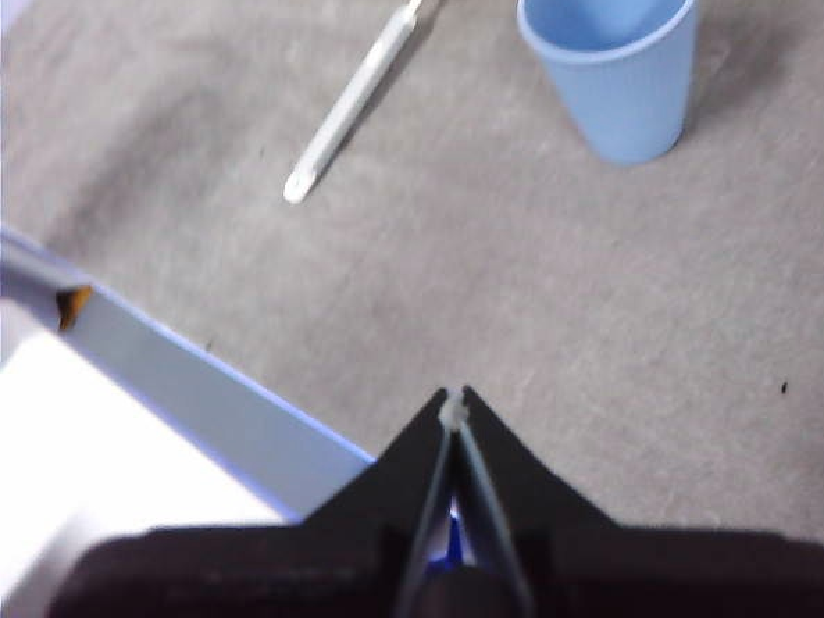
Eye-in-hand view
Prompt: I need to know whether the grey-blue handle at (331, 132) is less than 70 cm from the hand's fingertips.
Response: yes

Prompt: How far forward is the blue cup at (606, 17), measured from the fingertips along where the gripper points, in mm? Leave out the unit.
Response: 247

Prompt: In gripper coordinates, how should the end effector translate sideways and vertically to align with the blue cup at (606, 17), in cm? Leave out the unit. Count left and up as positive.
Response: (-8.1, 8.3)

